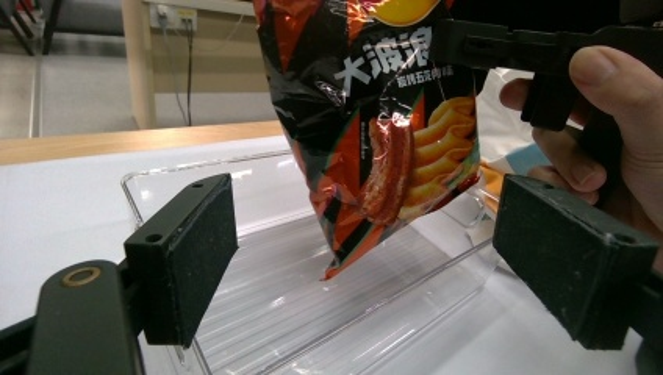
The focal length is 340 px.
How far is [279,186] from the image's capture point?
12.94 inches

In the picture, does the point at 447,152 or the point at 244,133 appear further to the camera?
the point at 244,133

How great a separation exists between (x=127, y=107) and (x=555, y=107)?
2.291m

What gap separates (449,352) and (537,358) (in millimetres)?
70

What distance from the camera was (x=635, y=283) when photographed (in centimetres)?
6.7

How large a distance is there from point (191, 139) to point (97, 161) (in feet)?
0.390

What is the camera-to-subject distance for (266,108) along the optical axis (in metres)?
2.460

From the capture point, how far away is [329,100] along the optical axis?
0.660 ft

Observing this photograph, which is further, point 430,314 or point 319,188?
point 430,314

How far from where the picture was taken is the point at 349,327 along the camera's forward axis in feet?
0.804

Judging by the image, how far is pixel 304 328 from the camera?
0.238 metres

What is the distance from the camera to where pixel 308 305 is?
10.05 inches

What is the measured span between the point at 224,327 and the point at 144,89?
1.525 m

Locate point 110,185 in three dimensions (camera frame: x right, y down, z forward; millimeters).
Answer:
(-214, -2, 326)

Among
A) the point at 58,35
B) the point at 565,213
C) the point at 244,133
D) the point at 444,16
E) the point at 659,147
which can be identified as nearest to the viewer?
the point at 565,213

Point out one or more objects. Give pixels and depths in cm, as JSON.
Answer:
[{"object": "tray floor", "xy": [344, 305], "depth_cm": 26.1}, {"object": "bag", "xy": [383, 133], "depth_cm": 20.3}]

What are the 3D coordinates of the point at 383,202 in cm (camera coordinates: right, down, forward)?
(3.2, 0.9, 20.7)

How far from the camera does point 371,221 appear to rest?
20.8 cm
